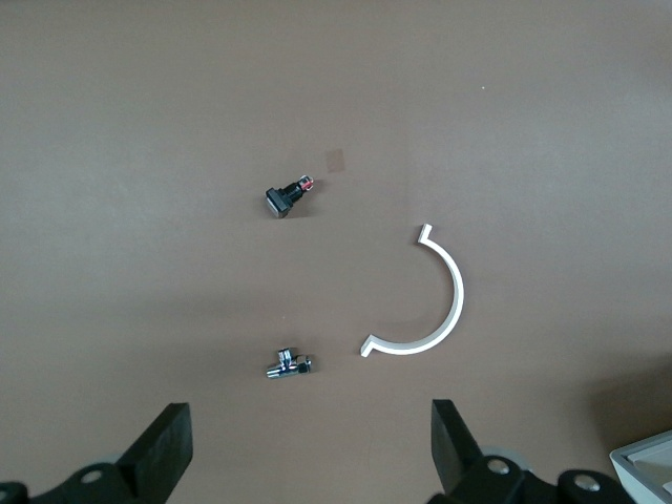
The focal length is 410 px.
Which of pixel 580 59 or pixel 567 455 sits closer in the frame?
pixel 580 59

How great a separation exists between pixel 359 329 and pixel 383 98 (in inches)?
12.17

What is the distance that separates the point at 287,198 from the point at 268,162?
6.8 cm

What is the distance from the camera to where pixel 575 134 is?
0.525m

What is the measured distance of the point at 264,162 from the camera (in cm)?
54.5

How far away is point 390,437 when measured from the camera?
0.564 m

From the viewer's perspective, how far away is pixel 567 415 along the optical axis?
1.810 feet

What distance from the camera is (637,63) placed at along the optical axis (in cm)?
51.6

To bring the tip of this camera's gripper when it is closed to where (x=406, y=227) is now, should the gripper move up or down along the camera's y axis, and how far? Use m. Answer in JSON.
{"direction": "up", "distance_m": 0.101}

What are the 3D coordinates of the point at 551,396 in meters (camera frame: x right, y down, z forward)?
(0.290, 0.191, 0.551)

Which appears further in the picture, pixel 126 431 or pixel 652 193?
pixel 126 431

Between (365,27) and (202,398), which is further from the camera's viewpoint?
(202,398)

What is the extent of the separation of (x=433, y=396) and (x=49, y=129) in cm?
64.3

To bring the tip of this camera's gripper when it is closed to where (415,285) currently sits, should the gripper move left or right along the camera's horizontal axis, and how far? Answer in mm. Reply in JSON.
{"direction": "right", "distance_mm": 112}

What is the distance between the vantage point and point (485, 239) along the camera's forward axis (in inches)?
21.24

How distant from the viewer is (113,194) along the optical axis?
558 mm

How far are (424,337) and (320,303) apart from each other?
148mm

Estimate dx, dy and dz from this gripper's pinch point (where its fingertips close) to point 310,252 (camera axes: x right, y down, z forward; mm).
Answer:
(-29, -68, 386)

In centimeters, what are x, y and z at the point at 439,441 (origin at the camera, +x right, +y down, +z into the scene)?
(3.5, 6.5, 14.1)

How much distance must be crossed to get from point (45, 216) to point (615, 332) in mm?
797

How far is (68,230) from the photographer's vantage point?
0.564 metres

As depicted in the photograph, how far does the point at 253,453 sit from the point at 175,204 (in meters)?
0.366

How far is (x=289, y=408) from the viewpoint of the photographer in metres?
0.568

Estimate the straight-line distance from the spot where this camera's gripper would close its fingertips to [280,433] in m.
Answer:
0.453

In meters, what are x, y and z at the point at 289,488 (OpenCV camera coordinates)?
(-0.071, 0.331, 0.576)
